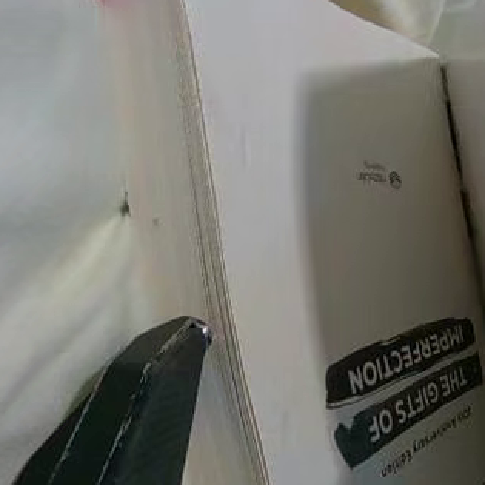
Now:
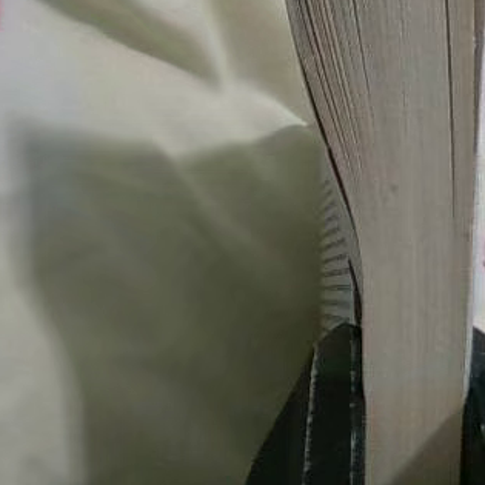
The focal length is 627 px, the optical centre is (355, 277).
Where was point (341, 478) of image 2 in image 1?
on the gripper
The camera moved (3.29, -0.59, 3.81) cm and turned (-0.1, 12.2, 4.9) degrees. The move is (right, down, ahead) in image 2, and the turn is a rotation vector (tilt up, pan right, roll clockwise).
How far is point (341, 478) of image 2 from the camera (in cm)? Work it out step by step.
In image 1: it moves with the camera, so can't triangulate
Depth ≈ 6.8 cm
